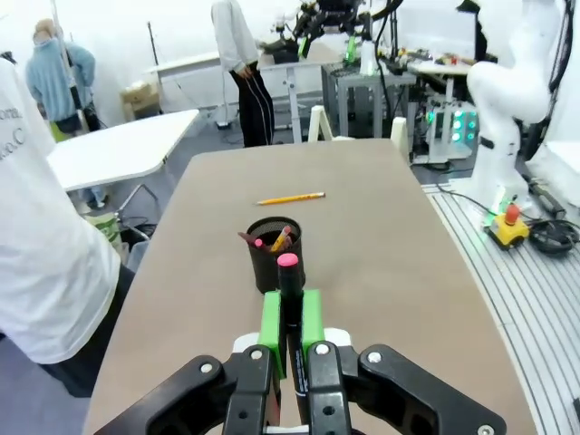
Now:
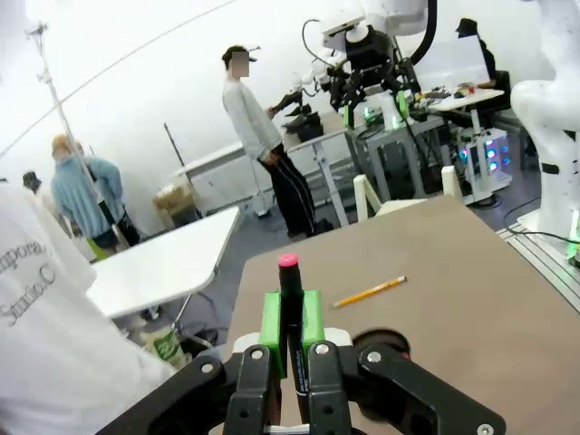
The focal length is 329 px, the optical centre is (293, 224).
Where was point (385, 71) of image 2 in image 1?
[346, 18]
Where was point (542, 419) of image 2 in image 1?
[407, 336]
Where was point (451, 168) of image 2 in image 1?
[403, 120]
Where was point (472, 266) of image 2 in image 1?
[386, 200]
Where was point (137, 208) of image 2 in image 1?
[103, 99]
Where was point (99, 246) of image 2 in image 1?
[60, 130]
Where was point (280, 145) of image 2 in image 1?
[255, 62]
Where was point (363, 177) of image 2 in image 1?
[321, 108]
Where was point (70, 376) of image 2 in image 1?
[23, 225]
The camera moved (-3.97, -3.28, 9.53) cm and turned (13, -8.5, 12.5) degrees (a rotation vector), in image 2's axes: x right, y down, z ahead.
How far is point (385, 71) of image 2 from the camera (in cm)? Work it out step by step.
Match in image 1: (346, 18)
Lens distortion: too large to triangulate
Depth by eye ≈ 48.0 cm
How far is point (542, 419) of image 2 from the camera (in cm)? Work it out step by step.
Match in image 1: (407, 336)
Lens distortion: too large to triangulate
Depth by eye ≈ 26.1 cm
